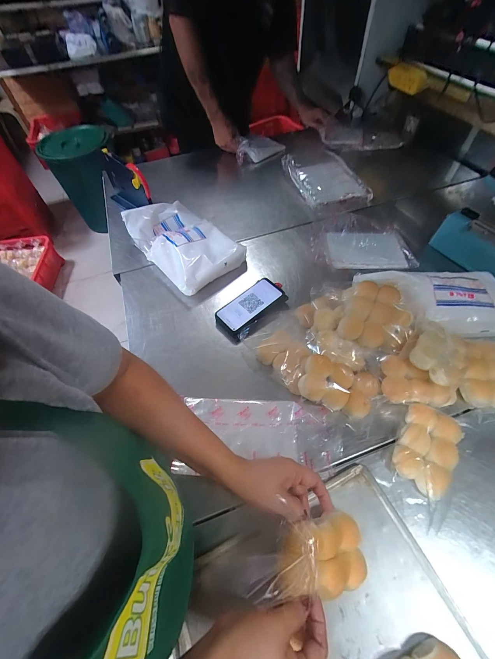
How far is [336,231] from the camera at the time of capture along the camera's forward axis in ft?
2.352

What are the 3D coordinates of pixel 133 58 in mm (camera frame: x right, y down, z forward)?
(-626, -1495, 1494)

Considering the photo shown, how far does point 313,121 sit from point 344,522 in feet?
4.114

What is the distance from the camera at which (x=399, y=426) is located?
475 mm

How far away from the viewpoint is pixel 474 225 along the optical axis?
633mm

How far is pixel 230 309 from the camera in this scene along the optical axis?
610 millimetres

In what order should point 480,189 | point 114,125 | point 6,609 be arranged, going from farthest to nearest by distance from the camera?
point 114,125 > point 480,189 > point 6,609

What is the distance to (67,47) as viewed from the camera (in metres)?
1.356

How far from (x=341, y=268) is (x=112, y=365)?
0.588m

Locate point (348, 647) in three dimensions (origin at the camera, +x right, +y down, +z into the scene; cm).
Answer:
(12.3, 38.9, 33.2)

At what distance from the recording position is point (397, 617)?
0.343m

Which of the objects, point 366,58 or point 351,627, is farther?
point 366,58

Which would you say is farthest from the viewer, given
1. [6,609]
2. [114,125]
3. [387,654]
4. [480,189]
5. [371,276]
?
[114,125]

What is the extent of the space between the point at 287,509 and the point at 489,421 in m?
0.387

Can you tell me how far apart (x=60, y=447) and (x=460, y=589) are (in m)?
0.514

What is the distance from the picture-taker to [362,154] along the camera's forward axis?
997mm

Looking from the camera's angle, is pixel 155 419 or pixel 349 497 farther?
pixel 349 497

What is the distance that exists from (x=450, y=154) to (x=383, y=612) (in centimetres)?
123.6

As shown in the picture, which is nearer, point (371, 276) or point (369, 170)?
point (371, 276)

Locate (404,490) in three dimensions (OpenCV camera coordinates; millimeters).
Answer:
(244, 252, 423)

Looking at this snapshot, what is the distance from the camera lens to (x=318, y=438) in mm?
446

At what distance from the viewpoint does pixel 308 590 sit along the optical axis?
12.16 inches

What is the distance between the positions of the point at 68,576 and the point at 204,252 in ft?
2.012
